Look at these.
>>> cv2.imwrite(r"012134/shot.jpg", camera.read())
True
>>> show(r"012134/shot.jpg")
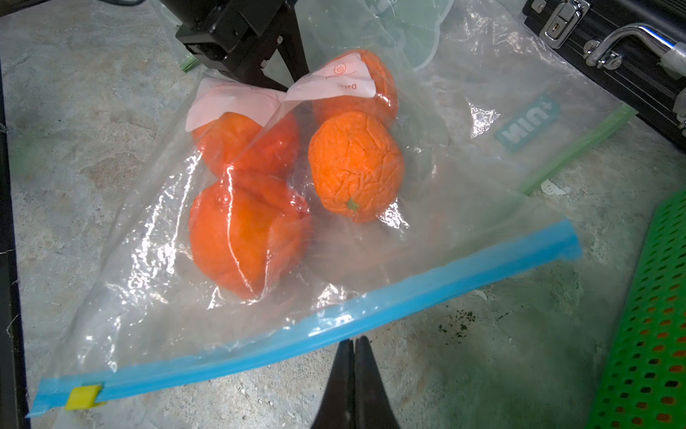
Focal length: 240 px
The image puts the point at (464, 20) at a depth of 28.8 cm.
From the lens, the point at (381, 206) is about 15.8 cm away.
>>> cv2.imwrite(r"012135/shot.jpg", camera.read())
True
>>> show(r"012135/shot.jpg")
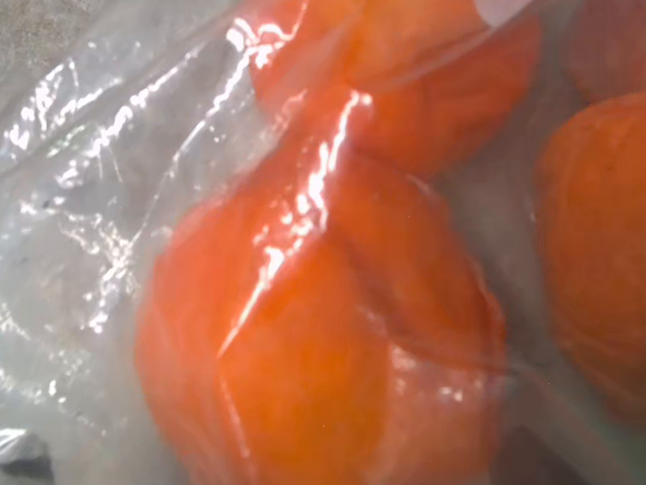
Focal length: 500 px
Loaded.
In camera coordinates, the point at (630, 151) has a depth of 10.1 cm.
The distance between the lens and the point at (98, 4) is 17.0 cm.
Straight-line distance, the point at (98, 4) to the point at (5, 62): 3.9 cm.
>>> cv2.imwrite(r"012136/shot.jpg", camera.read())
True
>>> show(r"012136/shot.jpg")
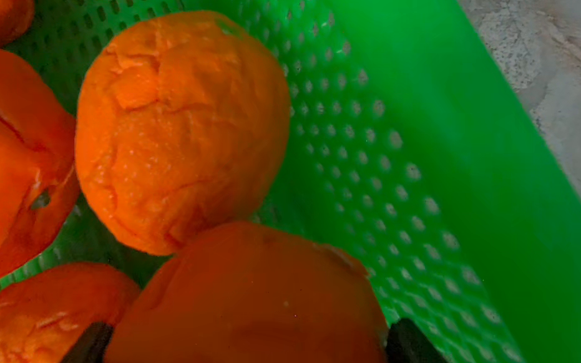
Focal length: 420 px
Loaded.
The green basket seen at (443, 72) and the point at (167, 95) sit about 6.1 cm from each other.
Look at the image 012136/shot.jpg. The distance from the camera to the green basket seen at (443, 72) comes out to 8.1 cm.
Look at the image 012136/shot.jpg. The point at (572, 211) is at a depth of 8.0 cm.
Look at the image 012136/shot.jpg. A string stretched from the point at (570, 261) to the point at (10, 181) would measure 12.9 cm.
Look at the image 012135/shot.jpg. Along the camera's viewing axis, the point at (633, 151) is 10.1 cm out.
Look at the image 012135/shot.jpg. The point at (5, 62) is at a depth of 16.3 cm.
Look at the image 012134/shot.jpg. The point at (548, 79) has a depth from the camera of 25.4 cm.
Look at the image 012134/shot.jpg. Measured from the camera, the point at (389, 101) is 17.4 cm away.
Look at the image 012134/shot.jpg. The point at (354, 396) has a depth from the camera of 6.8 cm.
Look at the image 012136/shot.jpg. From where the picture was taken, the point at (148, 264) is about 15.9 cm away.
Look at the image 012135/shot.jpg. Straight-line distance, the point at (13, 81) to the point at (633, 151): 18.1 cm.
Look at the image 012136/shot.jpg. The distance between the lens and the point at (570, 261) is 8.1 cm.
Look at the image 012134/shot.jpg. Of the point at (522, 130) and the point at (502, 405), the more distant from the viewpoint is the point at (522, 130).
